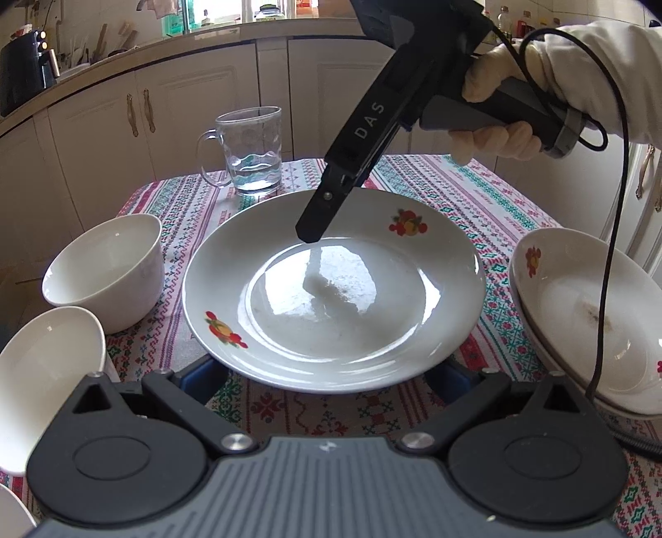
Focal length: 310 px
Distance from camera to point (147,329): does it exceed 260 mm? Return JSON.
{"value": false}
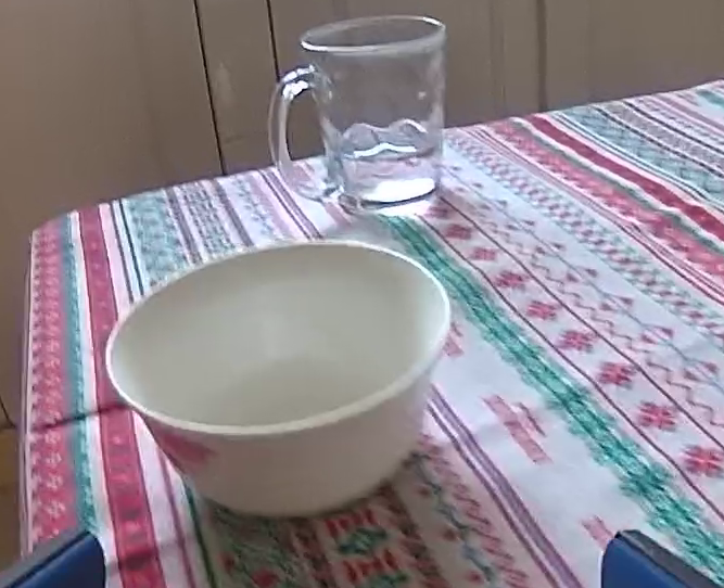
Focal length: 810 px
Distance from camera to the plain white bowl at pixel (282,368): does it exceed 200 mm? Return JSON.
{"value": true}
